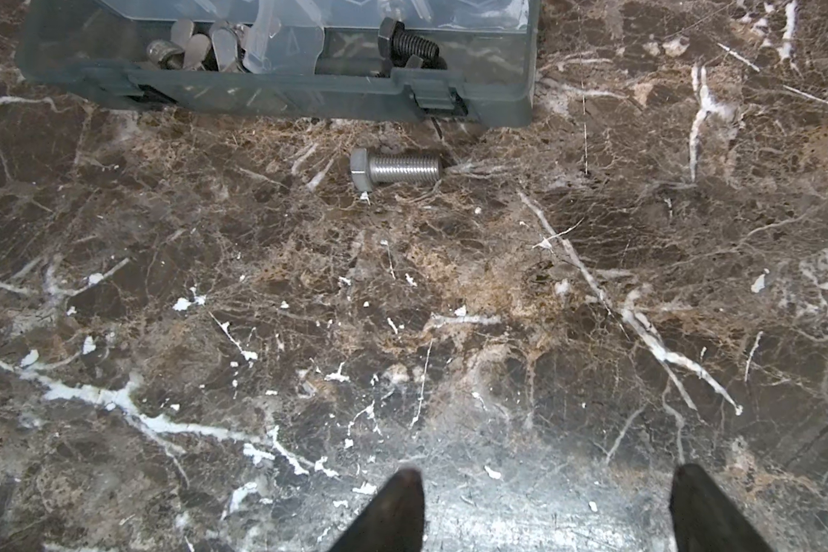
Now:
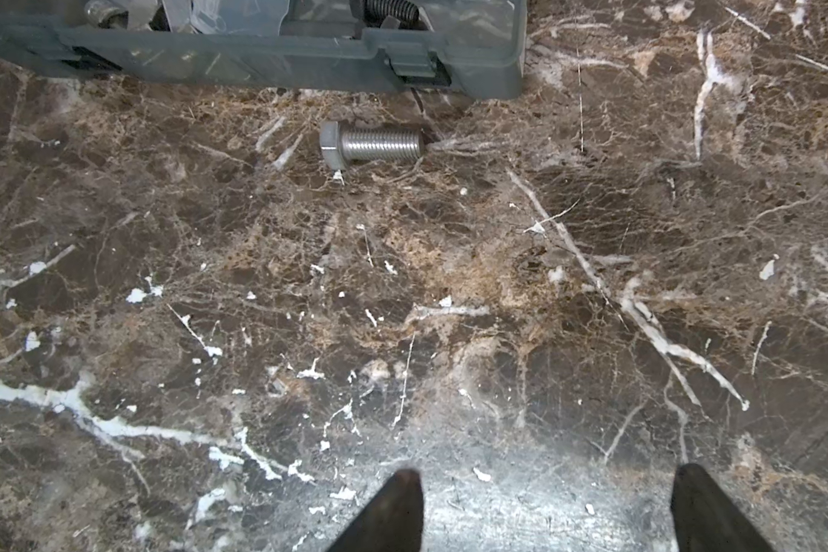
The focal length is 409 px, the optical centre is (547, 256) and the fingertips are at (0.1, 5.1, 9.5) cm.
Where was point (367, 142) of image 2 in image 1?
[392, 166]
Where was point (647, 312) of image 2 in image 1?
[646, 321]
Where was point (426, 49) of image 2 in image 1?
[446, 86]
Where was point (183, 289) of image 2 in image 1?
[224, 298]
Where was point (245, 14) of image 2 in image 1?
[287, 54]
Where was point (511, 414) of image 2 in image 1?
[519, 416]
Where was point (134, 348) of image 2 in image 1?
[178, 352]
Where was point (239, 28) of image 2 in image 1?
[280, 65]
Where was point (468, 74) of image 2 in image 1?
[483, 106]
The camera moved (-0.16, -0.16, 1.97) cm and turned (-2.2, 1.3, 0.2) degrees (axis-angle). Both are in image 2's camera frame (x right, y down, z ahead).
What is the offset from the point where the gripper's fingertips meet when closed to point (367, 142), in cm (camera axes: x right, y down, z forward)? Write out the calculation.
Match in image 1: (392, 166)
Lens distortion: small
With the camera's turn undone = (392, 166) rotated by (2.2, -1.3, -0.2) degrees = (379, 149)
Parallax in x = 379 - 367 = 12 px
Pixels from centre = 379 - 547 = -168 px
Depth = (focal length * move right - pixels from centre * move ahead) / parallax = (409 * (-0.16) - (-168) * 1.97) / 12 = (-65.44 - (-330.96)) / 12 = 265.52 / 12 = 22.1 cm
Right of the camera ~ -9.8 cm
Down from the camera ~ -5.8 cm
From the fingertips = (right, down, depth) - fingertips = (-9.8, -5.8, 22.1) - (0.1, 5.1, 9.5) = (-9.9, -10.9, 12.6) cm
Would closing now pinch that exact spot? no
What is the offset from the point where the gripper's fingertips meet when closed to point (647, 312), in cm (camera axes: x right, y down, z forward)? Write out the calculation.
Match in image 1: (646, 321)
Lens distortion: small
With the camera's turn undone = (646, 321) rotated by (2.2, -1.3, -0.2) degrees = (636, 304)
Parallax in x = 636 - 647 = -11 px
Pixels from centre = 636 - 547 = 89 px
Depth = (focal length * move right - pixels from centre * move ahead) / parallax = (409 * (-0.16) - 89 * 1.97) / (-11) = (-65.44 - 175.33) / (-11) = -240.77 / (-11) = 21.9 cm
Right of the camera ~ 5.3 cm
Down from the camera ~ 2.7 cm
From the fingertips = (right, down, depth) - fingertips = (5.3, 2.7, 21.9) - (0.1, 5.1, 9.5) = (5.2, -2.4, 12.4) cm
Would closing now pinch that exact spot? no
